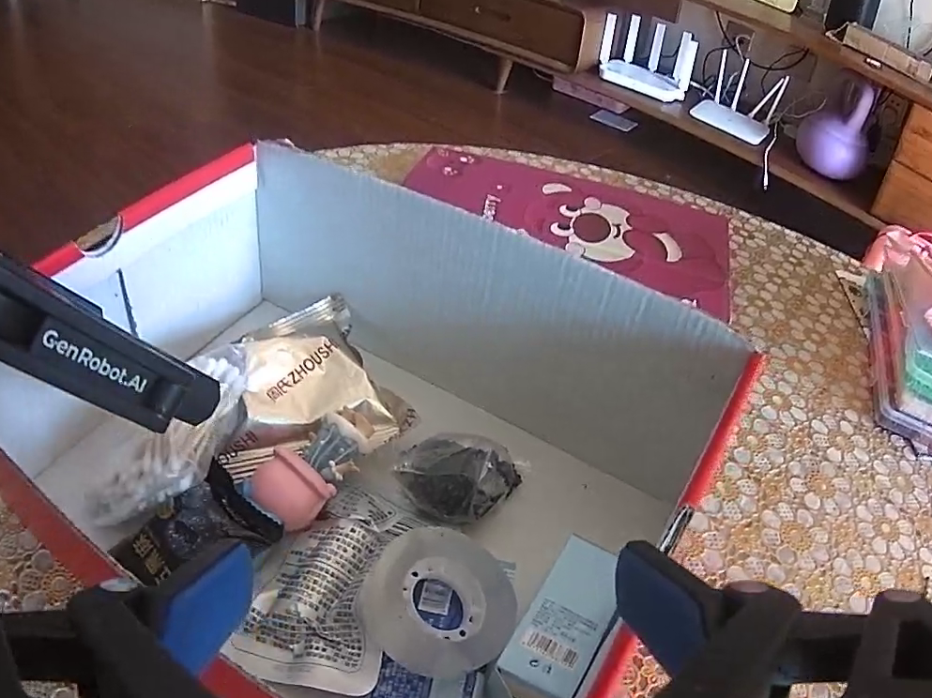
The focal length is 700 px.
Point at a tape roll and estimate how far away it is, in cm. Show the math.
Pixel: (439, 604)
Opposite edges: (377, 563), (503, 647)
Apparent size = sqrt((503 - 377)^2 + (647 - 563)^2) = 151 px
Actual size ≈ 5.9 cm
Depth = focal length * actual size / apparent size = 700 * 5.9 / 151 = 27.4 cm
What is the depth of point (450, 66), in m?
2.112
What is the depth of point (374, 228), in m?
0.345
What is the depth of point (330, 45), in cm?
222.3
